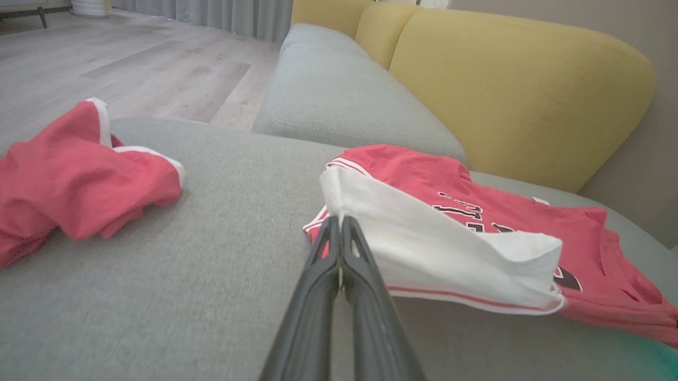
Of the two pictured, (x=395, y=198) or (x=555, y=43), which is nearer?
(x=395, y=198)

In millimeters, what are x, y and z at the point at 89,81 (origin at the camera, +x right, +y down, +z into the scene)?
(-1245, -605, 1224)

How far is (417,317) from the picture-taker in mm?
211

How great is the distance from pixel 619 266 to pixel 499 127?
44.9cm

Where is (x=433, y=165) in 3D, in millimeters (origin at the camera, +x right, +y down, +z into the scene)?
(134, -53, 369)

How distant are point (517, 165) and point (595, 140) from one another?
0.180m

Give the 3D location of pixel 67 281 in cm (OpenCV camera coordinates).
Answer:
(-18.9, 5.5, 17.0)

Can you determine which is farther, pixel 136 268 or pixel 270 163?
pixel 270 163

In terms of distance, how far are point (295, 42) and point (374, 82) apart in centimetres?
73.7

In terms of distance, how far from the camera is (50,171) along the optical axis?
0.172 metres

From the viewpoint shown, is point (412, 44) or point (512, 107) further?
point (412, 44)

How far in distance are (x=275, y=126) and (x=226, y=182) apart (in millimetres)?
318

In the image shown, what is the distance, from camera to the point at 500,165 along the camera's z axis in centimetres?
66.2

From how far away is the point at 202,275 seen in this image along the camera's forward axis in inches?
7.71

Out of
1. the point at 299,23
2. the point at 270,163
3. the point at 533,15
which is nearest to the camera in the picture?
the point at 270,163

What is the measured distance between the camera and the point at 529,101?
58.6cm

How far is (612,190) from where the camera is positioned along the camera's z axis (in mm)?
657

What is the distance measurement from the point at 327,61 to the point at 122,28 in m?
2.343

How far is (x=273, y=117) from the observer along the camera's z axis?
58.0 cm

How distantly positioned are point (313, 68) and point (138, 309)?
881 millimetres

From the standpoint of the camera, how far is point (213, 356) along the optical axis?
0.525 feet

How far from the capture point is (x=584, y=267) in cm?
30.2

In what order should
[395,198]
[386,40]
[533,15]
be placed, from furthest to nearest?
[386,40] > [533,15] > [395,198]
